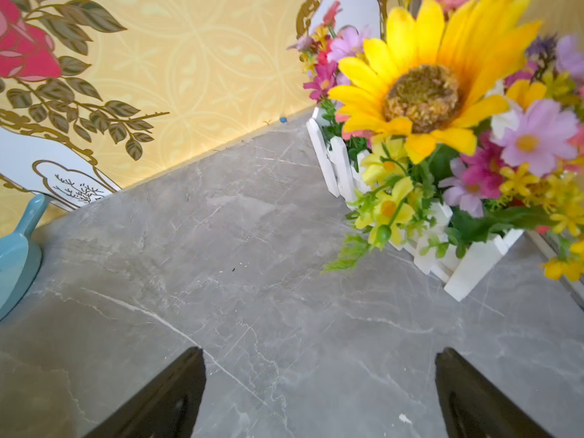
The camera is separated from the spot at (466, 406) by three inches.
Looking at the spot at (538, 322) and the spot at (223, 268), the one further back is the spot at (223, 268).
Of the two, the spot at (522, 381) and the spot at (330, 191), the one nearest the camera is the spot at (522, 381).
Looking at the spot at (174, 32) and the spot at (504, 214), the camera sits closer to the spot at (504, 214).
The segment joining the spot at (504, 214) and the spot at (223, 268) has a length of twelve inches.
